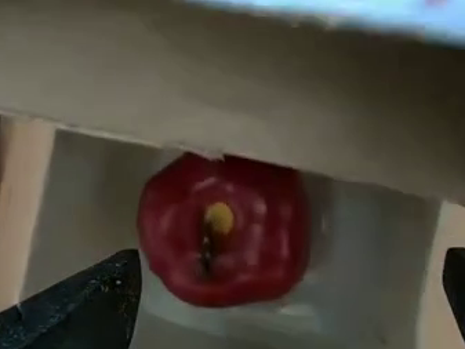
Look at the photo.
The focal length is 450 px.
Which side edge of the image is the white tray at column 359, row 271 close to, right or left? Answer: Right.
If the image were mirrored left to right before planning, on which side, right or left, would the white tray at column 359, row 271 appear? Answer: Left.
